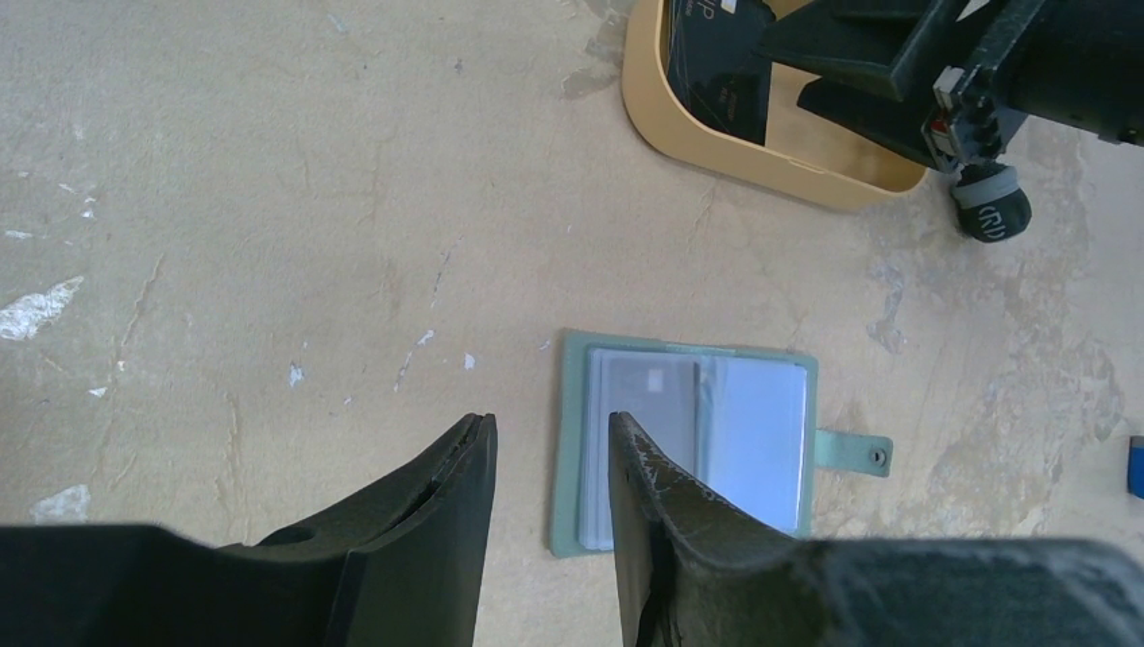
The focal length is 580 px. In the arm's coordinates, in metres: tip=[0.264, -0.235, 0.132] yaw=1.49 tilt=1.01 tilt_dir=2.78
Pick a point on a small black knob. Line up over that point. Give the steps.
Small black knob: pixel (994, 212)
Spot straight below the gripper: (452, 415)
Gap right in the image ~ 0.345 m
Gap up in the image ~ 0.131 m
Image right, in the arm's axes = (cos(yaw), sin(yaw)) = (cos(1.49), sin(1.49)) = (0.081, 0.997)
Image up, in the arm's axes = (-sin(yaw), cos(yaw)) = (-0.997, 0.081)
Move = gap right * image right + gap up * image up = 0.345 * (0.081, 0.997) + 0.131 * (-0.997, 0.081) = (-0.103, 0.355) m
New position = tip + move = (0.264, -0.235) + (-0.103, 0.355) = (0.161, 0.120) m
Length of the move = sqrt((-0.103)**2 + 0.355**2) = 0.370 m
Lined up to begin with (within 0.02 m)? 0.370 >= 0.02, so no
